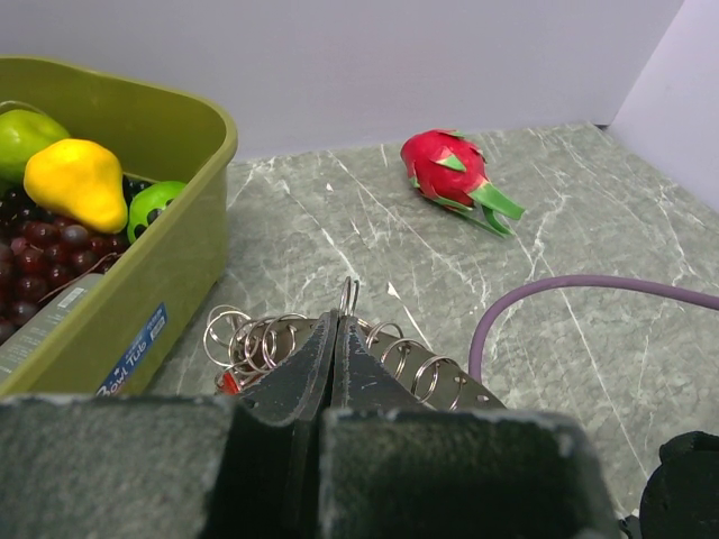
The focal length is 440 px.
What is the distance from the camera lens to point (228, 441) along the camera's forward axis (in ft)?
0.12

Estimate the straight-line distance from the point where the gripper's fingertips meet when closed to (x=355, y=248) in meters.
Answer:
0.39

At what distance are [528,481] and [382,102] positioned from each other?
0.69 meters

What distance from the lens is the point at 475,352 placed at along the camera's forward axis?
44.7 centimetres

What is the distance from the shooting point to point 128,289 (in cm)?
27.2

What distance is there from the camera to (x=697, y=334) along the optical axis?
1.689ft

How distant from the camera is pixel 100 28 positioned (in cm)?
45.0

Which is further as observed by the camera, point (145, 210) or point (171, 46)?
point (171, 46)

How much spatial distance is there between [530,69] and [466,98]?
4.72 inches

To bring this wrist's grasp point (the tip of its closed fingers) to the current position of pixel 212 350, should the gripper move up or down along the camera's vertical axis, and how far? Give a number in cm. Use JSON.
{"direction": "down", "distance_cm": 5.6}

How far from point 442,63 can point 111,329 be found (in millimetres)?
582

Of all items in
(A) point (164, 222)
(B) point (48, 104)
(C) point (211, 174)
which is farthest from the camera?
(B) point (48, 104)

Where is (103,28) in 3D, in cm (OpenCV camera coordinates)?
(-26.3, -25.3, 45.0)

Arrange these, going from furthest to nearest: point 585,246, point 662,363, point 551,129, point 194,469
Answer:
point 551,129 → point 585,246 → point 662,363 → point 194,469

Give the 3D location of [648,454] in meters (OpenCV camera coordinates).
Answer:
(0.268, 0.168, 0.400)

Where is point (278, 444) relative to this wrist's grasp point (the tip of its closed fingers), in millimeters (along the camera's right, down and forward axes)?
(-2, 0, -105)

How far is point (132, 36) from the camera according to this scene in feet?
1.53

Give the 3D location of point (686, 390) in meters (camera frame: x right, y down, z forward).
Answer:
(0.345, 0.124, 0.456)

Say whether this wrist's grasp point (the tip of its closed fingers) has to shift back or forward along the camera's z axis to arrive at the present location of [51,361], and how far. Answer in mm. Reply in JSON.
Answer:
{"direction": "forward", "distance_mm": 69}

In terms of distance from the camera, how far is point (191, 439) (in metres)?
0.03

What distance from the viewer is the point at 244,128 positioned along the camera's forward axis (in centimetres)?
60.1

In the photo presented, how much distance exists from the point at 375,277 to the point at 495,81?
43.2cm

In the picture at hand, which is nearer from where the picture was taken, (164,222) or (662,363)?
(164,222)

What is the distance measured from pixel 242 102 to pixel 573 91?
59.9cm

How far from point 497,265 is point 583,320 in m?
0.12

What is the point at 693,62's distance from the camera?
737 mm

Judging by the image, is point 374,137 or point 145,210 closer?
point 145,210
